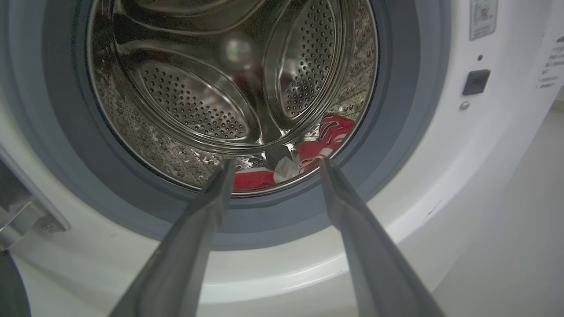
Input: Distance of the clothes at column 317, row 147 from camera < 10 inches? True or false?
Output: False.
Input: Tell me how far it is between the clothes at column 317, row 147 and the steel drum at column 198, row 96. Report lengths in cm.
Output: Around 33.9 centimetres.
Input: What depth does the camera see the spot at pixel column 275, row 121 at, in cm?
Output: Around 62.4 centimetres.
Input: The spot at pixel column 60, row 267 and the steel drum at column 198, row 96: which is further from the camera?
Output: The steel drum at column 198, row 96.
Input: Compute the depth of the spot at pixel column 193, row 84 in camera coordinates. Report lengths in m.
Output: Around 0.528 metres.
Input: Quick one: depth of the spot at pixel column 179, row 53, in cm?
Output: Around 47.6 centimetres.
